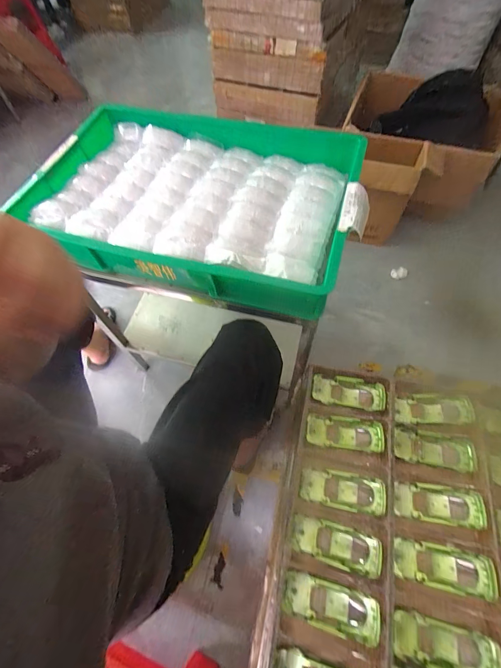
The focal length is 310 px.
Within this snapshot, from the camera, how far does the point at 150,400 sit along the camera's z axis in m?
0.95

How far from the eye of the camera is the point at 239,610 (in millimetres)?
693

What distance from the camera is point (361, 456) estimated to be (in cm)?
54.1

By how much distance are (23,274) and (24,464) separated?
0.522 feet

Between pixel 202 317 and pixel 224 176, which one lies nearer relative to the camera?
pixel 224 176

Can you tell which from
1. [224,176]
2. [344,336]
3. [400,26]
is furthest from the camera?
[400,26]

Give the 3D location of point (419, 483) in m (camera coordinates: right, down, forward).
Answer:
(0.277, 0.245, 0.515)

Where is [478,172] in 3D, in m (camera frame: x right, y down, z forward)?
(0.732, -0.519, 1.008)

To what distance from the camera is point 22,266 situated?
160mm

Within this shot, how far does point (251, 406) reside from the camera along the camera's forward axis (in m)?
0.57

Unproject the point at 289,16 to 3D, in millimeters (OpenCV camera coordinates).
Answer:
(129, -1061, 1045)

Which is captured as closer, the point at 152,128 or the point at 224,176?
the point at 224,176

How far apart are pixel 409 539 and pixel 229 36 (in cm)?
166.1

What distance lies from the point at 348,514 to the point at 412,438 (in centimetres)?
17.7

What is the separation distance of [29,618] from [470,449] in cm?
60.7

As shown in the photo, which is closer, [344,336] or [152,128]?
[152,128]

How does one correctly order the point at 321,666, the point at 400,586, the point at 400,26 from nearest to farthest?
the point at 321,666, the point at 400,586, the point at 400,26

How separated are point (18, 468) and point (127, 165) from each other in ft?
1.94

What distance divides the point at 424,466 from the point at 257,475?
413 millimetres

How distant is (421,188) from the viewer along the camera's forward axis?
107.1cm

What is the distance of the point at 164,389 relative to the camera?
37.61 inches

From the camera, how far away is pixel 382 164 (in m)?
0.93

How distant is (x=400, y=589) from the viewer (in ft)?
1.51
